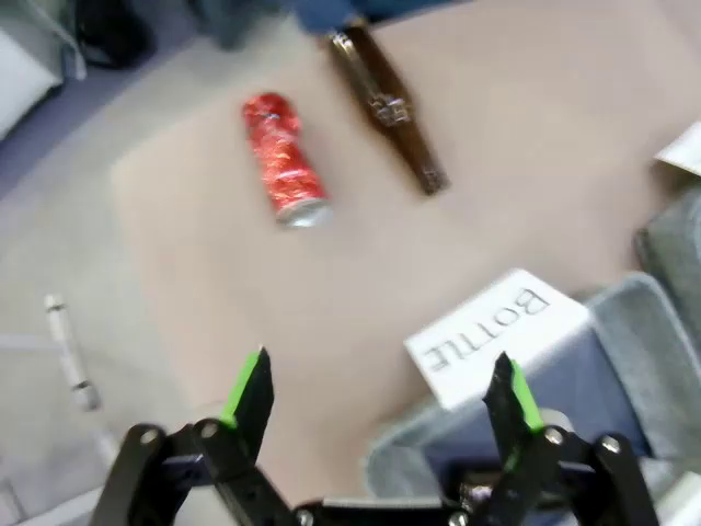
Estimate how far from the lens pixel <629, 162> is.
A) 36.8 centimeters
B) 24.2 centimeters
Answer:
A
If you stretched a string from pixel <605, 413> straight to pixel <658, 176>, how long would it be?
A) 39.3 centimeters
B) 28.0 centimeters
C) 55.2 centimeters
Answer:
B
camera to pixel <457, 423> distance pls
A) 15.7 centimeters
B) 154.5 centimeters
C) 33.7 centimeters
D) 72.2 centimeters
Answer:
C
So how far is pixel <457, 423> from pixel <48, 366>?
A) 668.9 centimeters
B) 174.6 centimeters
C) 341.8 centimeters
Answer:
B
Does pixel <48, 366> sit beyond the 270 centimeters mark from the camera?
A) No
B) Yes
Answer:
A
how far away is pixel <298, 468> from the camera in this shot
A) 34.7 centimeters
B) 10.5 centimeters
C) 19.1 centimeters
Answer:
A
Camera-to-pixel <194, 64> range?
A) 146.5 centimeters
B) 241.8 centimeters
C) 399.2 centimeters
D) 658.9 centimeters
Answer:
A
